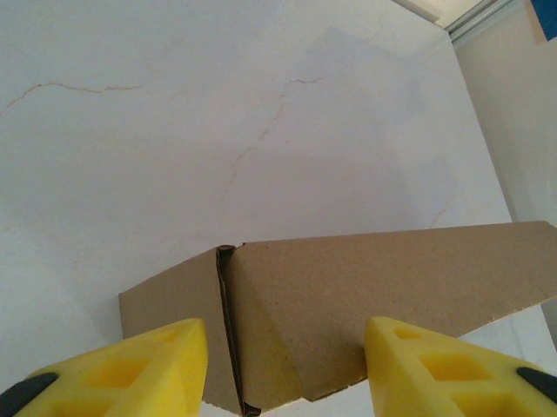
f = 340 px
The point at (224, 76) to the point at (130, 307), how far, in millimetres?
233 millimetres
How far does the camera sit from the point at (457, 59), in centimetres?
75.1 centimetres
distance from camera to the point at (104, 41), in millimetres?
275 millimetres
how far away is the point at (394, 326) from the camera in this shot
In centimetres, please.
8.3 centimetres
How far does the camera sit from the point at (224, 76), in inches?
13.2 inches
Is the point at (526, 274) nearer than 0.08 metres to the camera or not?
no
